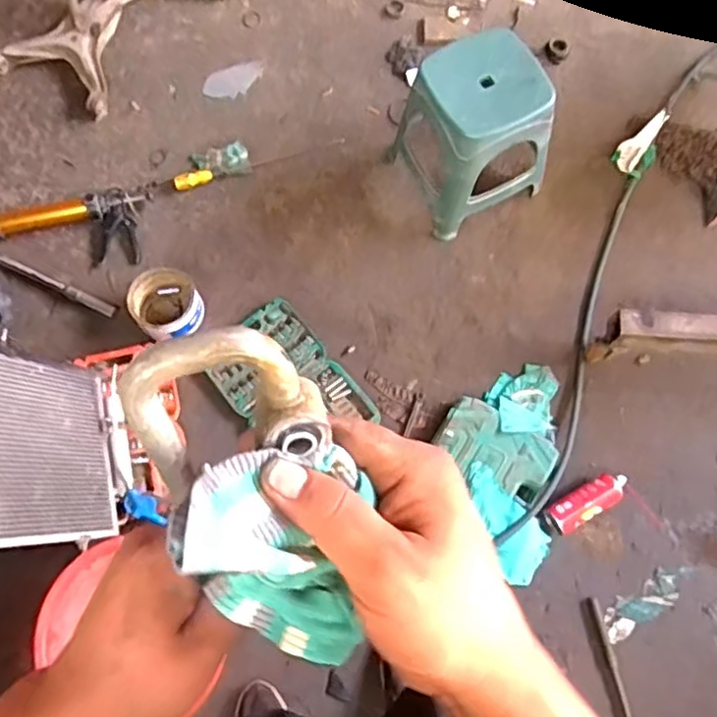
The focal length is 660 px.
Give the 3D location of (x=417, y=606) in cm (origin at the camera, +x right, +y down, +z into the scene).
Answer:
(2.3, 9.8, 25.9)

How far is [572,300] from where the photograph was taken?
157.9 centimetres

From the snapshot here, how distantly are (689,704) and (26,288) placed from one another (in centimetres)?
174.7

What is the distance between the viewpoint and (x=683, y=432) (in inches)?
58.32

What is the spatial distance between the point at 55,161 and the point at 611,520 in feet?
5.34

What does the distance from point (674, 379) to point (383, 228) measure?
77.4 cm

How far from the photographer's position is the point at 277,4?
1.87m

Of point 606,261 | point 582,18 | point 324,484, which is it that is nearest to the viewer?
point 324,484

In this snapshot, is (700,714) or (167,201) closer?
(700,714)

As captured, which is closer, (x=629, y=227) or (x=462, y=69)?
(x=462, y=69)

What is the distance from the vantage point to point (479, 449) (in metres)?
1.43

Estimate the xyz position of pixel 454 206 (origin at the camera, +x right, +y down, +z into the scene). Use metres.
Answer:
(0.213, -0.337, 1.458)

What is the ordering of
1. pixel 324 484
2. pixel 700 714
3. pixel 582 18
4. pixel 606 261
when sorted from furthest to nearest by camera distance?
pixel 582 18 → pixel 606 261 → pixel 700 714 → pixel 324 484

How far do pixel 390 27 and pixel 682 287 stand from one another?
1.05 m

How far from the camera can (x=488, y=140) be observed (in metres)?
1.36

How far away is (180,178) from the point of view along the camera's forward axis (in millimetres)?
1673

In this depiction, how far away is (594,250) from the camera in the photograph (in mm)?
1601

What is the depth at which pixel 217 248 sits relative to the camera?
1650 millimetres

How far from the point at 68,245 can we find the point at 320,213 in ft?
2.07

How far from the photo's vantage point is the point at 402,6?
1.84 m

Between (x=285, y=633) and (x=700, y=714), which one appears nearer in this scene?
(x=285, y=633)

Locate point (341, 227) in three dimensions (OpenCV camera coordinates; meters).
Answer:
(-0.044, -0.333, 1.667)

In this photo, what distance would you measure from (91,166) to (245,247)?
1.547 ft
